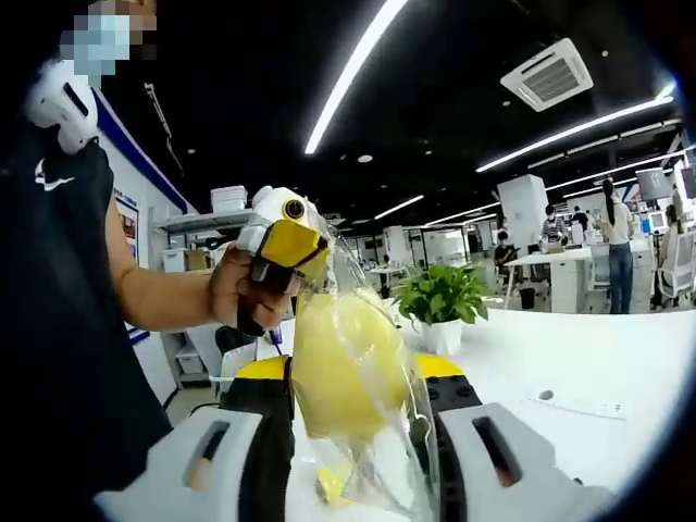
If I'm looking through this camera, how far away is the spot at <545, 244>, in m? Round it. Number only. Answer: 3.0
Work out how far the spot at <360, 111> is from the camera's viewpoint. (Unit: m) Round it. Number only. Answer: 2.2
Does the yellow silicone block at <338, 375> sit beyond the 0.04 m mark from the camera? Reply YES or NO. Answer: YES
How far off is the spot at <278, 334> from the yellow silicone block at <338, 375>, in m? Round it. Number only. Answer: 1.2
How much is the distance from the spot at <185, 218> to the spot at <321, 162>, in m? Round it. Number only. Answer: 2.2
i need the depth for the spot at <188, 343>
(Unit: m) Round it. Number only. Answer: 2.2
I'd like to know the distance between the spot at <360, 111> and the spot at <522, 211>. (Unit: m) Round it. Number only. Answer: 4.4
